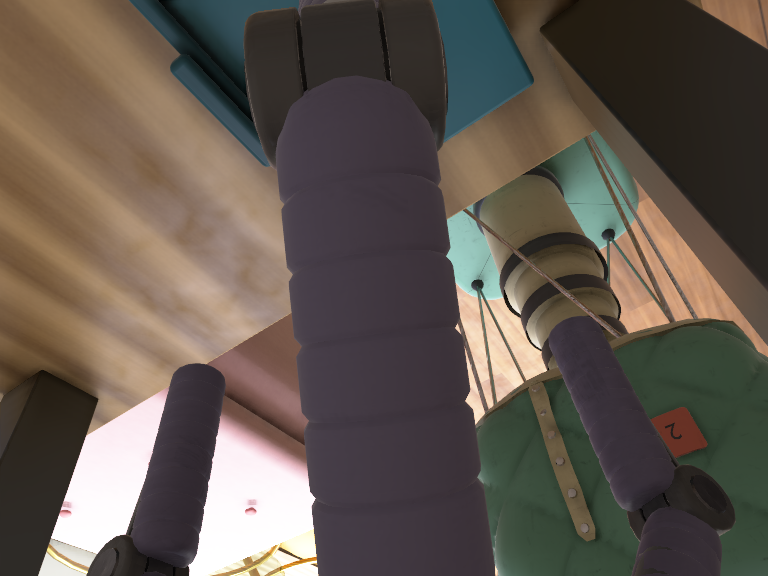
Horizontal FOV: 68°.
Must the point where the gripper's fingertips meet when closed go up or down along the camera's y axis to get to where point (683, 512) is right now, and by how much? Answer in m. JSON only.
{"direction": "down", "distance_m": 0.047}

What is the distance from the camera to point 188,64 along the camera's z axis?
233mm

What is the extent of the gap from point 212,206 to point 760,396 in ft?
1.64

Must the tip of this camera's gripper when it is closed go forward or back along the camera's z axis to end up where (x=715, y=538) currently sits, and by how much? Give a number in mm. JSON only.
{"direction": "back", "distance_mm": 26}

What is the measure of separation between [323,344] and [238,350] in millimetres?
1066

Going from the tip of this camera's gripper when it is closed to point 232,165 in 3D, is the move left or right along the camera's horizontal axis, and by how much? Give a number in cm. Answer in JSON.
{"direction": "left", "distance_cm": 8.5}

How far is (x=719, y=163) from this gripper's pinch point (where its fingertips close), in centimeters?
11.9

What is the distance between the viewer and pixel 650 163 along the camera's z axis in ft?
0.66

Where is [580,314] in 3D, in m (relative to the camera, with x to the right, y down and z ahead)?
(0.280, 0.038, 0.807)

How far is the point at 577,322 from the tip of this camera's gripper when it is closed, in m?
0.05

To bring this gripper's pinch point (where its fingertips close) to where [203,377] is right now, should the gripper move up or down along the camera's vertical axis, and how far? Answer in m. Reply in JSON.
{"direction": "down", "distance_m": 0.027}

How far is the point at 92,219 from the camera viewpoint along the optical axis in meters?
0.34

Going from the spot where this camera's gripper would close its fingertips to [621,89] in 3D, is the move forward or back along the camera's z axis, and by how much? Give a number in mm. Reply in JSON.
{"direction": "forward", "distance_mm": 91}

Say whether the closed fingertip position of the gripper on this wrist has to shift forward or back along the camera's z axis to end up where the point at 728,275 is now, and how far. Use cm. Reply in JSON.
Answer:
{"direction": "forward", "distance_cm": 4.7}

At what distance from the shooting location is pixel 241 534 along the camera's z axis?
1292 mm

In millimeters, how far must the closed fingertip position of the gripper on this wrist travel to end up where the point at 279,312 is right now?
286

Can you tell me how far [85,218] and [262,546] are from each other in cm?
120.0

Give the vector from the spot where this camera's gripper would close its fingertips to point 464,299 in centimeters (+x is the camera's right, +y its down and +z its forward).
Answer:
(22.5, 3.6, 143.8)

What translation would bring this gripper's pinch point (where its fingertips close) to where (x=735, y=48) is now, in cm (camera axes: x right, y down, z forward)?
(12.6, -8.1, 6.8)

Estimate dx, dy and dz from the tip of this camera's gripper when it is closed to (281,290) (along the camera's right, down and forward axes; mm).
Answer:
(-69, 6, 262)
